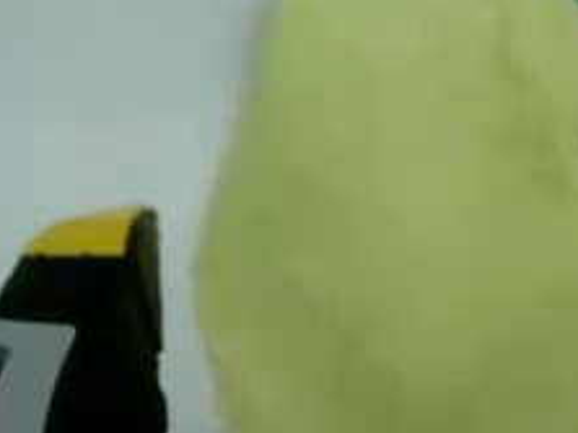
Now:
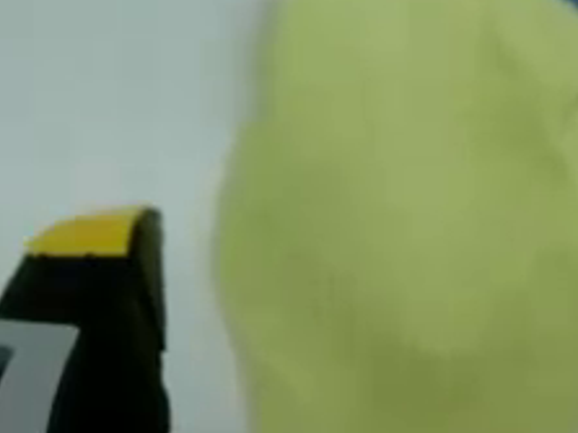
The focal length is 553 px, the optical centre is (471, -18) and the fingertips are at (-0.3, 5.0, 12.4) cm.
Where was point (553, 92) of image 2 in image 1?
[569, 105]
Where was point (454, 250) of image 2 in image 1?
[454, 274]
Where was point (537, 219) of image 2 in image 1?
[545, 237]
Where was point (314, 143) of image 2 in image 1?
[308, 159]
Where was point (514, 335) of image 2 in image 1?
[515, 364]
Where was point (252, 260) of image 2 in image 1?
[237, 280]
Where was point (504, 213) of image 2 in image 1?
[509, 237]
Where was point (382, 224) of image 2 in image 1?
[377, 245]
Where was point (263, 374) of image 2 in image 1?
[243, 401]
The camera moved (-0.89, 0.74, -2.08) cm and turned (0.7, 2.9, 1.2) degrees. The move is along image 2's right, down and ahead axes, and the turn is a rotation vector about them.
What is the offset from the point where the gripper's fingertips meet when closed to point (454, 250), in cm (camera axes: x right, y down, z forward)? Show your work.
Same point in image 1: (454, 274)
Lens distortion: too large to triangulate
Estimated depth ≈ 26.0 cm
Right of the camera ≈ -0.9 cm
Down from the camera ≈ 13.7 cm
From the fingertips = (right, down, depth) - fingertips = (-0.9, 13.7, 26.0) - (-0.3, 5.0, 12.4) = (-0.6, 8.7, 13.6) cm
Between the fingers? no
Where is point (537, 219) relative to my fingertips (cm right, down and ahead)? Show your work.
Same point in image 1: (545, 237)
Lens distortion: too large to triangulate
Estimated depth ≈ 29.4 cm
Right of the camera ≈ 3.8 cm
Down from the camera ≈ 13.5 cm
From the fingertips = (right, down, depth) - fingertips = (3.8, 13.5, 29.4) - (-0.3, 5.0, 12.4) = (4.1, 8.5, 17.0) cm
Between the fingers? no
